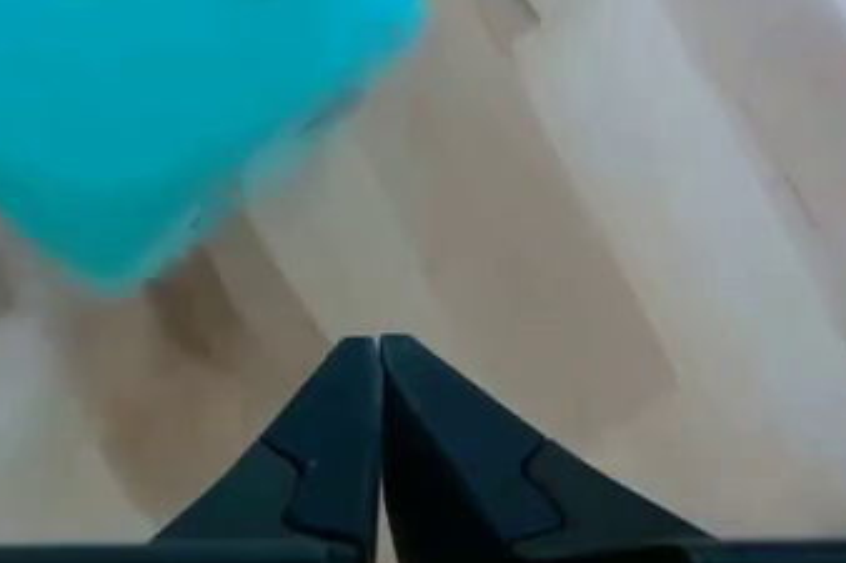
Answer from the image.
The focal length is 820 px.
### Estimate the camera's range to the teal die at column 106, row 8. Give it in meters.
0.123 metres.

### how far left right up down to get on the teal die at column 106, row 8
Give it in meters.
0.042 metres to the left; 0.045 metres up.

